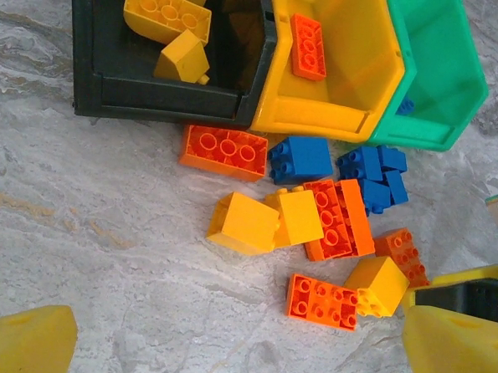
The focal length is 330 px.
Question: Is the black container at pixel (115, 85) to the left or right of the yellow-orange container at pixel (372, 58) in the image?
Answer: Left.

Question: Judging by the picture, is the gripper right of the yellow brick at pixel (300, 227) or left of it?
Answer: Left.

Question: The yellow brick at pixel (300, 227) is the destination. Which way should the yellow lego at pixel (379, 283) be pushed: left or right?
Answer: Left.

